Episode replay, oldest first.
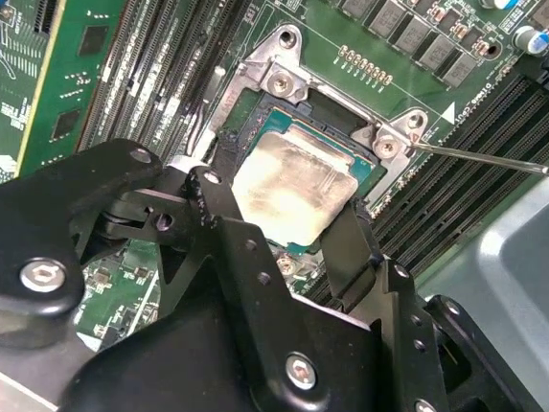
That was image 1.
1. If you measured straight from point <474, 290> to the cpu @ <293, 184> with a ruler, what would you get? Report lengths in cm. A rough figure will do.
9 centimetres
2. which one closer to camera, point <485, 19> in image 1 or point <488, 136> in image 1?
point <485, 19> in image 1
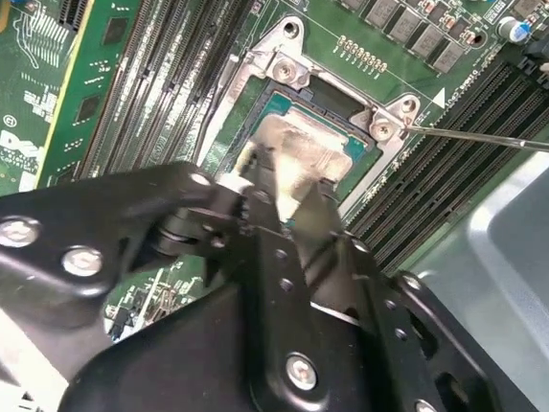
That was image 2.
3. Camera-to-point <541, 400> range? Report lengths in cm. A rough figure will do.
13 centimetres
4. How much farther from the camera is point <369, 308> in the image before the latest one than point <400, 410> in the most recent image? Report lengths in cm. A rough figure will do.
4 centimetres
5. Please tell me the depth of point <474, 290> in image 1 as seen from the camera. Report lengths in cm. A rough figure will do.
17 centimetres
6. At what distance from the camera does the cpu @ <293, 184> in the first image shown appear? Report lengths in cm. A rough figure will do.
14 centimetres
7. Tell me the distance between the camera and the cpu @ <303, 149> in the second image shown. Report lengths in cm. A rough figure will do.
15 centimetres
